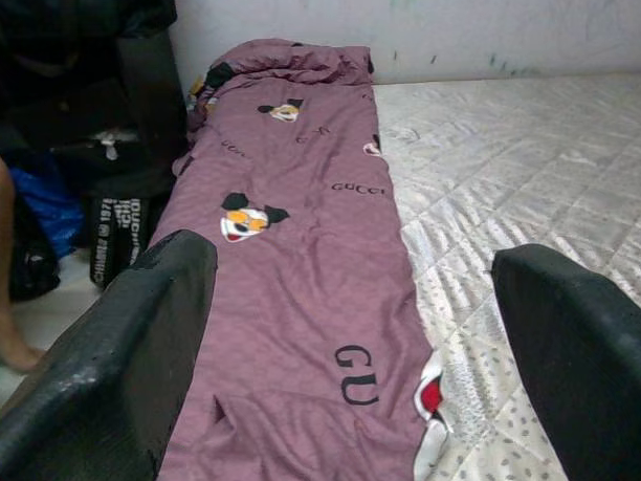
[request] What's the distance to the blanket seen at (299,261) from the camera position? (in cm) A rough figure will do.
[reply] 64 centimeters
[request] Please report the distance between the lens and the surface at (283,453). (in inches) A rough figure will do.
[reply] 14 inches
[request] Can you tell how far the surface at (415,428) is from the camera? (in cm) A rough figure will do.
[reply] 42 centimeters
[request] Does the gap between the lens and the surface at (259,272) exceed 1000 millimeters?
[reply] nope
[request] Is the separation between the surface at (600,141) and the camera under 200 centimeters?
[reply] yep
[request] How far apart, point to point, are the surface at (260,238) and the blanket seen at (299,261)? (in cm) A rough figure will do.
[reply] 9 centimeters
